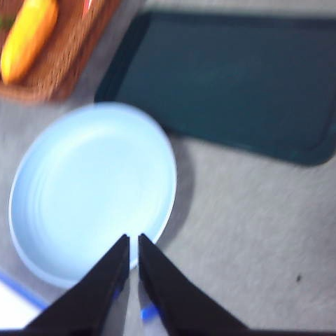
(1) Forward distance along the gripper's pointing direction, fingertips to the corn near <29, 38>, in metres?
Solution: 0.374 metres
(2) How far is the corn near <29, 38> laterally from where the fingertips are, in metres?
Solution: 0.143 metres left
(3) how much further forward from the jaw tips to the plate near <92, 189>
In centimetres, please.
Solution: 21.7 centimetres
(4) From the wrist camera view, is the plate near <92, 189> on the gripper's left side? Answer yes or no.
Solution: yes
